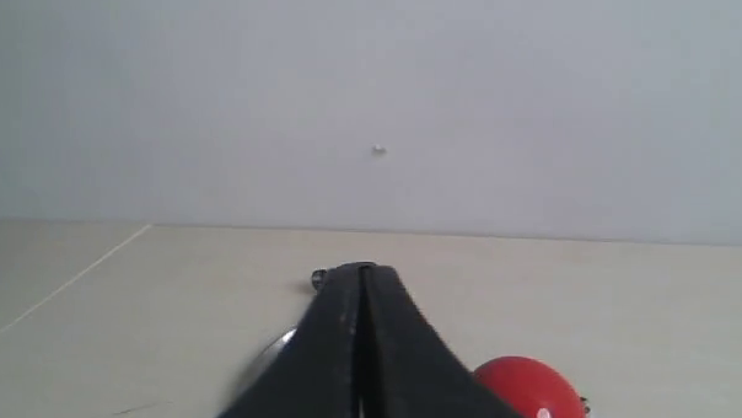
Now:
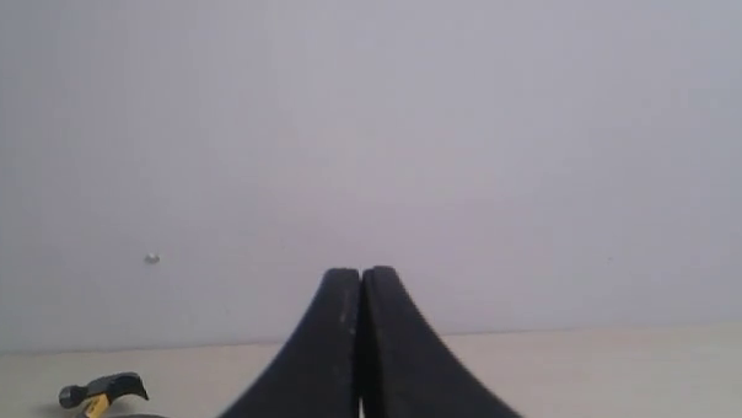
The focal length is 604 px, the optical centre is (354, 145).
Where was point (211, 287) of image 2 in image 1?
[436, 176]
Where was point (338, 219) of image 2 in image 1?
[579, 111]
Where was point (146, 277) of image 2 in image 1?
[372, 165]
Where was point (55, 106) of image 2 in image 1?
out of view
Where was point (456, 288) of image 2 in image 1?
[728, 191]
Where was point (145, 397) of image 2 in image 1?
hidden
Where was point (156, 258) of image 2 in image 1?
[382, 149]
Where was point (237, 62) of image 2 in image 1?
out of view
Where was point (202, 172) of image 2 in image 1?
[423, 63]
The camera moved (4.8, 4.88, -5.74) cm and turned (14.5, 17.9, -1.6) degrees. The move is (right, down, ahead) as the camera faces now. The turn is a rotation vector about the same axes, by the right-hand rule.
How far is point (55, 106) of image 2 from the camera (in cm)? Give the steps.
Match in image 1: out of view, so can't triangulate
Depth by eye ≈ 74.8 cm
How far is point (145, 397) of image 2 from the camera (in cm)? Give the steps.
Match in image 1: hidden, so can't triangulate
Depth by eye ≈ 67.1 cm
